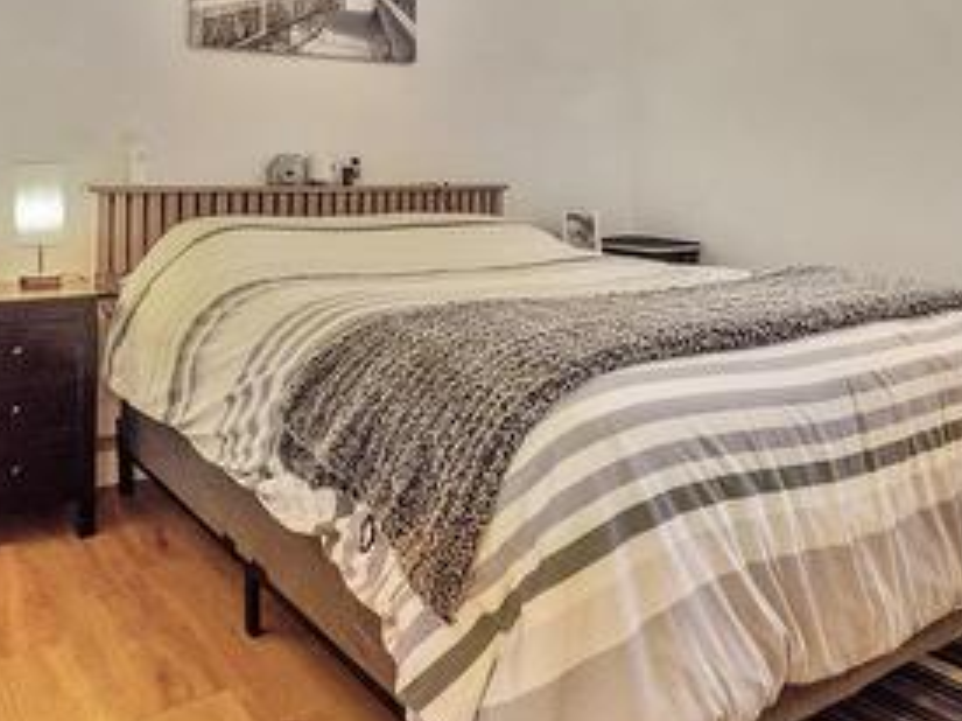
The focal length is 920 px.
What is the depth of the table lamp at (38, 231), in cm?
275.4
